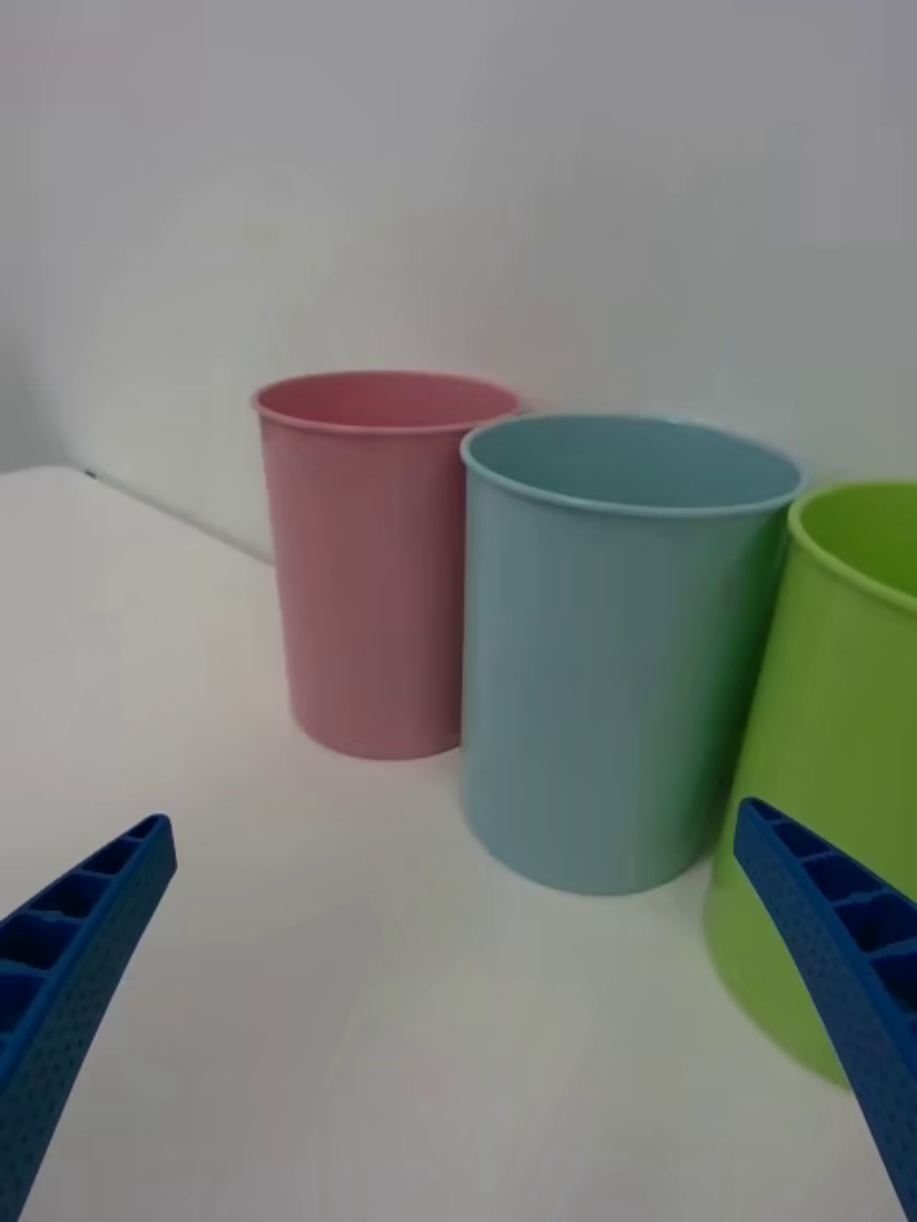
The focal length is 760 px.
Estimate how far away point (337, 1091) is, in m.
0.31
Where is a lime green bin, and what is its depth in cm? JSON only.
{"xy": [831, 722], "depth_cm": 27.0}
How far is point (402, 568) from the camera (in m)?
0.43
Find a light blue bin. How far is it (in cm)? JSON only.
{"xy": [616, 617], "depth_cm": 32.1}
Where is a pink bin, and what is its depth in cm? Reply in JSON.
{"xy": [367, 503], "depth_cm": 40.9}
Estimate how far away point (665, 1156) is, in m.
0.29
